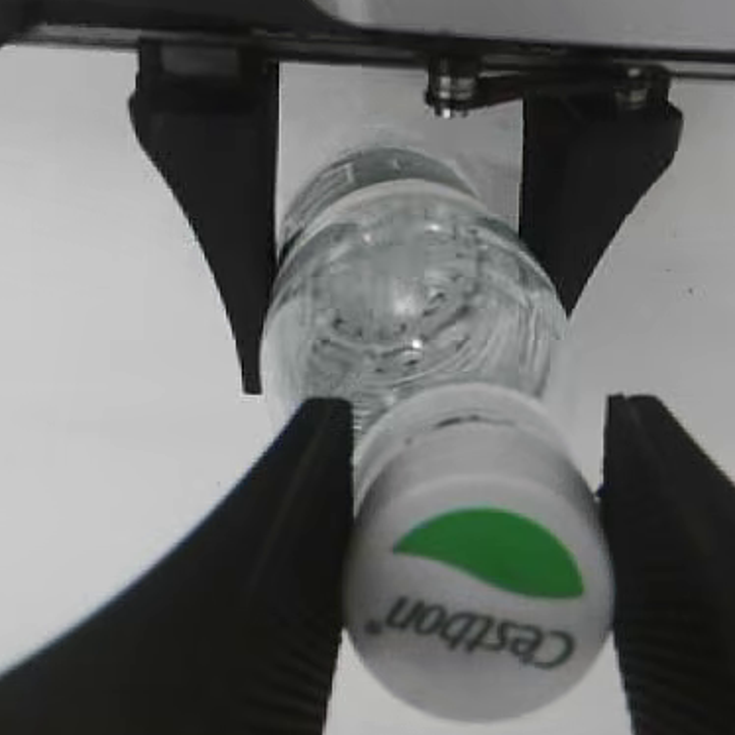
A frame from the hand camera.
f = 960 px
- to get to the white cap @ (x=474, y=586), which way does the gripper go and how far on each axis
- 0.0 inches left; 0.0 inches down; 0.8 inches back.
